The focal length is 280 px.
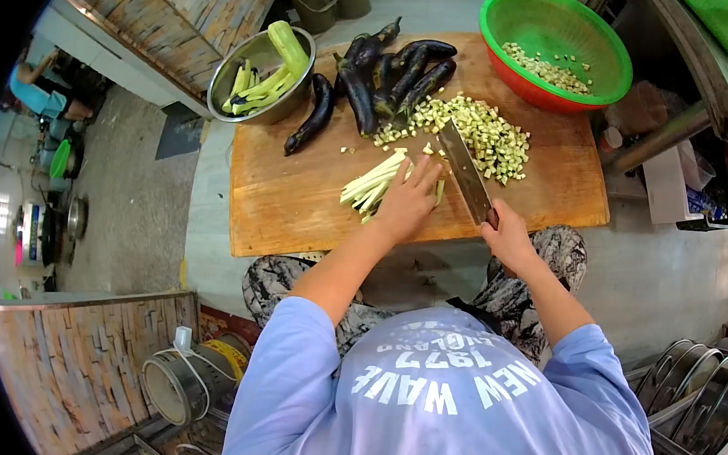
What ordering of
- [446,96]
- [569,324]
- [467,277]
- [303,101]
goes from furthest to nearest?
[467,277] → [303,101] → [446,96] → [569,324]

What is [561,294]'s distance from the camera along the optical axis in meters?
0.29

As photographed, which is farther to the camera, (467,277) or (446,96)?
(467,277)

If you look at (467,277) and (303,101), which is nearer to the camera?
(303,101)

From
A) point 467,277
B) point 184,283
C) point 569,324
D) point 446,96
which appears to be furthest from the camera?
point 184,283

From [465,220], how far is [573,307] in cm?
26.5

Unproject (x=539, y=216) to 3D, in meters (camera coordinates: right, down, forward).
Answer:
(0.348, -0.025, 0.470)

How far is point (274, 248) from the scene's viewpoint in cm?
56.9

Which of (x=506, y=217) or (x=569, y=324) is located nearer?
(x=569, y=324)

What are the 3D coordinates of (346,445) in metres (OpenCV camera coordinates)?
(-0.019, 0.161, 0.158)

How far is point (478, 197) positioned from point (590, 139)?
0.36 metres

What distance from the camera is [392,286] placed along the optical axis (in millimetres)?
867

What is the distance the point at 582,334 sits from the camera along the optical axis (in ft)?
0.85

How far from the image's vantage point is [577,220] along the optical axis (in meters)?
0.45

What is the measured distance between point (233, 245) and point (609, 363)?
72.2cm

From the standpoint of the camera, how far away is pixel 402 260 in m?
0.86

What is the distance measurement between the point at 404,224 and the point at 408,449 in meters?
0.33

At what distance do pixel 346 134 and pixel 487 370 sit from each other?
1.672 ft

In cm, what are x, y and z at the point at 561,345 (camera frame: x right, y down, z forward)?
(26.3, 16.1, 27.8)

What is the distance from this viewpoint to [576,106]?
39.6 centimetres

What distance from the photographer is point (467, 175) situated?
1.492 feet

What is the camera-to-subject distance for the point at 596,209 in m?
0.44

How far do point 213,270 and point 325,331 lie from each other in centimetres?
90.6
